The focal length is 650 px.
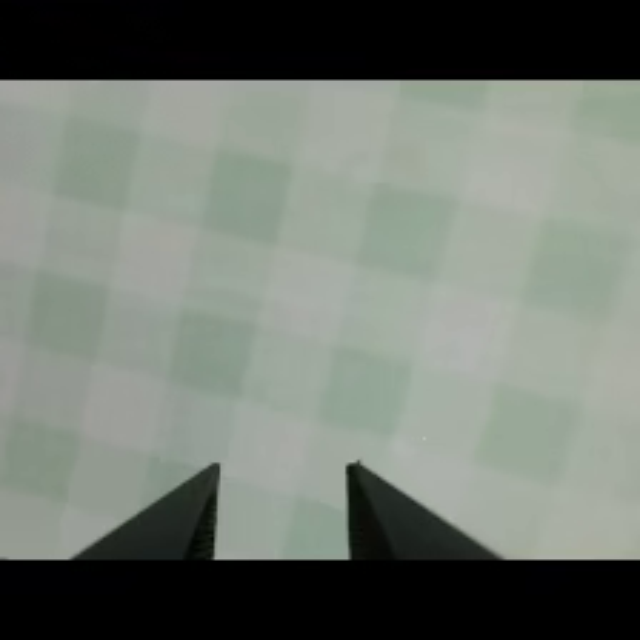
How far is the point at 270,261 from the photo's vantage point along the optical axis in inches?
12.68

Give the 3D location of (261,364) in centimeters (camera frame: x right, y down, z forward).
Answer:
(-0.8, 0.4, 32.7)

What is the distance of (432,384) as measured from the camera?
31.5 centimetres

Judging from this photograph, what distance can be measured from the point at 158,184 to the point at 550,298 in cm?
19.6

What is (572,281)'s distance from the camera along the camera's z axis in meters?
0.302

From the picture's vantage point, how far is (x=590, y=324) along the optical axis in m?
0.302

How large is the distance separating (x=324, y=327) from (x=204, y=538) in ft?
0.561

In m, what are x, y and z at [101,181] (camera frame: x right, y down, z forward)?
(-0.089, -0.089, 0.331)

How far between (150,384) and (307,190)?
12.6 cm

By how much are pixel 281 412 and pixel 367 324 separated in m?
0.061

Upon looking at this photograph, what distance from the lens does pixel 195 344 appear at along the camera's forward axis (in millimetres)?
331

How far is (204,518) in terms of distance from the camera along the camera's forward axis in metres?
0.164

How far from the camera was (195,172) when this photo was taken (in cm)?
32.3

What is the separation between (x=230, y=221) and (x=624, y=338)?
0.632ft

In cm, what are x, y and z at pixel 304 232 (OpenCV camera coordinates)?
(1.3, -6.0, 31.8)

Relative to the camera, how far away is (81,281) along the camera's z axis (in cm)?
33.8

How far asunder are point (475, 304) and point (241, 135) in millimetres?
139

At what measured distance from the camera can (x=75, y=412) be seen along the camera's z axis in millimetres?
344
